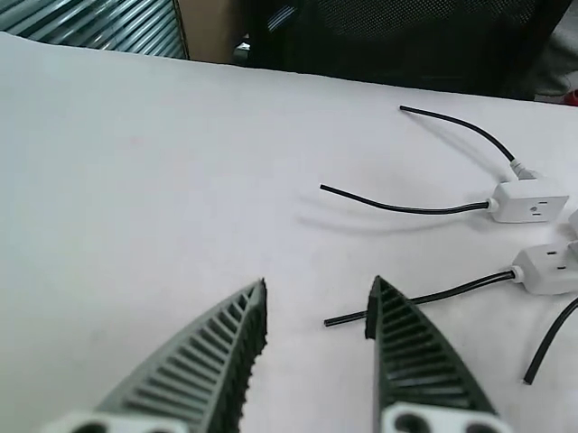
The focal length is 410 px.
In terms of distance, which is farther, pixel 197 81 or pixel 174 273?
pixel 197 81

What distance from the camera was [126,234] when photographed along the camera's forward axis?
0.26m

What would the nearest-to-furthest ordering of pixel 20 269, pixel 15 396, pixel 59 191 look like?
pixel 15 396 → pixel 20 269 → pixel 59 191

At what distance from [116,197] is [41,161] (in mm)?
67

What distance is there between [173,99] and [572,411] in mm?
328

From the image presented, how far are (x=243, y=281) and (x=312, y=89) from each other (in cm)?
18.7

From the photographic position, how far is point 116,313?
22.4 cm

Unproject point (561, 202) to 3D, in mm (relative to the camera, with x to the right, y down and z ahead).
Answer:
(178, -6, 261)

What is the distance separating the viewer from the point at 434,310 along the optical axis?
0.758ft

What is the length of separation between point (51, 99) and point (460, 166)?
32.5 centimetres

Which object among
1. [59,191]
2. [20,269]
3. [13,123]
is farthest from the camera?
[13,123]

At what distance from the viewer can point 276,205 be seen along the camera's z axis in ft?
0.90

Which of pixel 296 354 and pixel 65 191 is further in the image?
pixel 65 191

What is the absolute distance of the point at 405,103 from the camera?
34.1 centimetres

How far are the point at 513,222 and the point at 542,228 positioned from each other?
0.02m

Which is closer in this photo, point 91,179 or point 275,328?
point 275,328

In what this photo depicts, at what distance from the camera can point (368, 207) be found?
0.28m

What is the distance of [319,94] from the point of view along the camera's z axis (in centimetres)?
34.4

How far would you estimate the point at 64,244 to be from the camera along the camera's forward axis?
249mm

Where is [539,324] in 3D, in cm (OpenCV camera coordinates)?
(14.4, 6.3, 22.8)

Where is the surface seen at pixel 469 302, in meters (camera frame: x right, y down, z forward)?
(0.108, 0.052, 0.235)

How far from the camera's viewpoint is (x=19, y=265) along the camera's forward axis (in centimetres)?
23.9

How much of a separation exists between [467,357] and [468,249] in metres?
0.07
